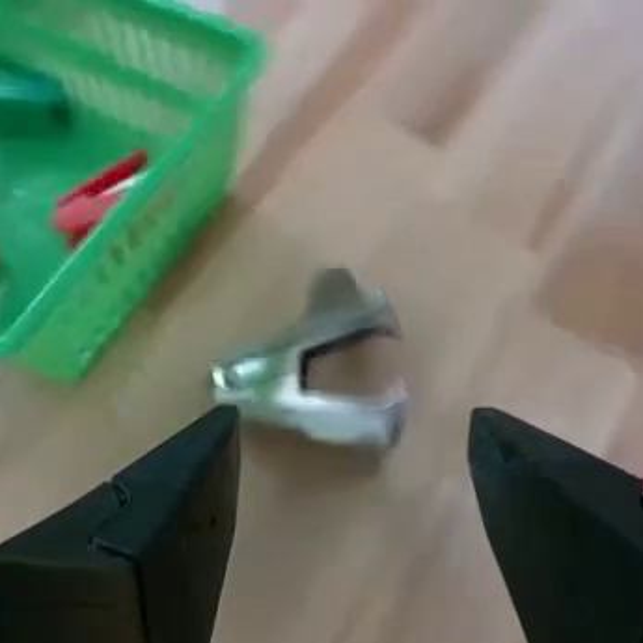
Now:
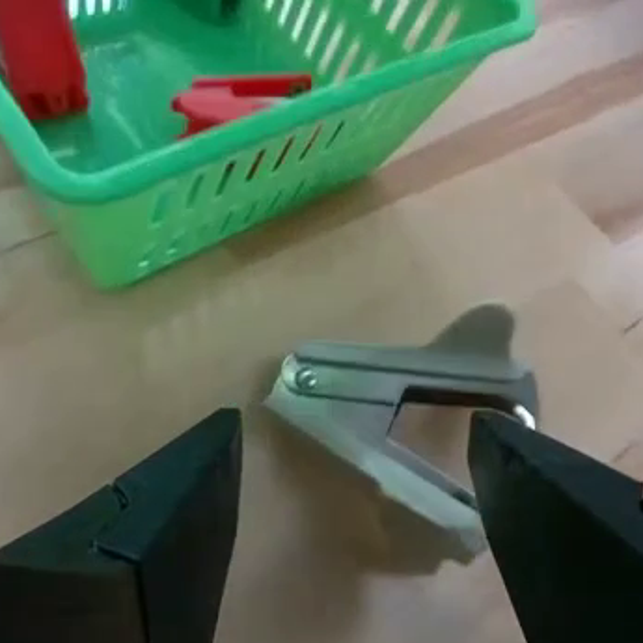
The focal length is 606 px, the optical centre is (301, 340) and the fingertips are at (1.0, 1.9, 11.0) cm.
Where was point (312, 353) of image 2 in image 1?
[230, 357]
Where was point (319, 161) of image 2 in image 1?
[174, 215]
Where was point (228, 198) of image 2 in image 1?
[117, 282]
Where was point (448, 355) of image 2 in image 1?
[324, 314]
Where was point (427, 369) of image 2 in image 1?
[314, 332]
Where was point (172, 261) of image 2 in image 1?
[106, 340]
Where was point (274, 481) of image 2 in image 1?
[247, 460]
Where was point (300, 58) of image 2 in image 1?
[132, 132]
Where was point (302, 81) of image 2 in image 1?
[138, 155]
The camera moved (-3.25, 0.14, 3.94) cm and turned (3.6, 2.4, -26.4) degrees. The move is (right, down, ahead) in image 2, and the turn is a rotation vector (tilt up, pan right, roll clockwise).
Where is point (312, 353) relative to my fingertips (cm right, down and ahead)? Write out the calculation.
Same point in image 1: (230, 357)
Lens distortion: small
Without the rotation = (230, 357) rotated by (-3.6, -2.4, 26.4) degrees = (196, 355)
Disparity in x = 196 − 312 = -116 px
Pixels from centre = 196 − 301 = -105 px
Depth = (focal length × move right − pixels from centre × move ahead) ÷ disparity = (606 × (-3.25) − (-105) × 3.94) ÷ (-116) = (-1969.5 − (-413.7)) ÷ (-116) = -1555.8 ÷ (-116) = 13.4 cm
Right of the camera = (x − centre x) × depth ÷ focal length = (312 − 301) × 13.4 ÷ 606 = 0.2 cm
Down from the camera = (y − centre y) × depth ÷ focal length = (353 − 340) × 13.4 ÷ 606 = 0.3 cm
From the fingertips = (right, down, depth) − fingertips = (0.2, 0.3, 13.4) − (1.0, 1.9, 11.0) = (-0.8, -1.6, 2.4) cm
Between the fingers? no
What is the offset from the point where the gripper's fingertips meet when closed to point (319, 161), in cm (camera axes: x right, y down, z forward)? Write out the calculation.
Same point in image 1: (174, 215)
Lens distortion: small
Without the rotation = (174, 215) rotated by (-3.6, -2.4, 26.4) degrees = (210, 204)
Disparity in x = 210 − 319 = -109 px
Pixels from centre = 210 − 301 = -91 px
Depth = (focal length × move right − pixels from centre × move ahead) ÷ disparity = (606 × (-3.25) − (-91) × 3.94) ÷ (-109) = (-1969.5 − (-358.54)) ÷ (-109) = -1610.96 ÷ (-109) = 14.8 cm
Right of the camera = (x − centre x) × depth ÷ focal length = (319 − 301) × 14.8 ÷ 606 = 0.4 cm
Down from the camera = (y − centre y) × depth ÷ focal length = (161 − 340) × 14.8 ÷ 606 = -4.4 cm
From the fingertips = (right, down, depth) − fingertips = (0.4, -4.4, 14.8) − (1.0, 1.9, 11.0) = (-0.6, -6.3, 3.8) cm
Between the fingers? no
